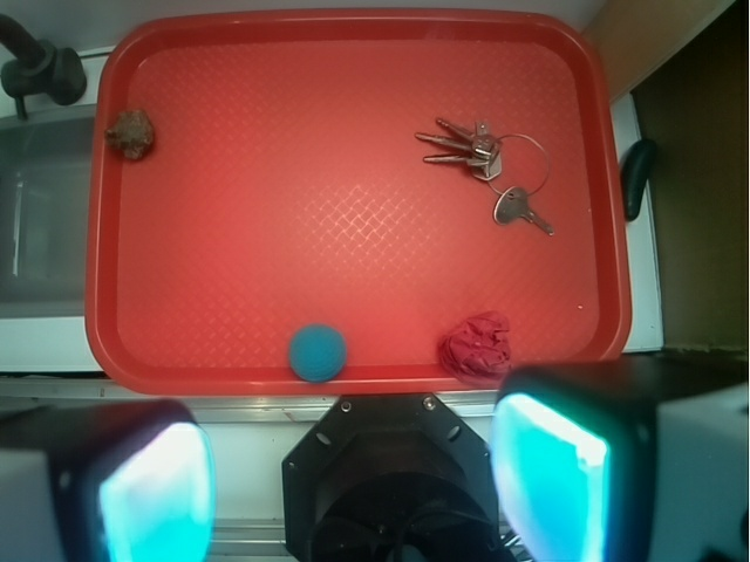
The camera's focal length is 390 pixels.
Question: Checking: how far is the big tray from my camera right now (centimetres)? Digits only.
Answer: 30.9

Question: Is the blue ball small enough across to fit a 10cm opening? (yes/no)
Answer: Yes

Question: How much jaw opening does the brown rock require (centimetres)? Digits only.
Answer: 3.3

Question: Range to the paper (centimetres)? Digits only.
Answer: 27.7

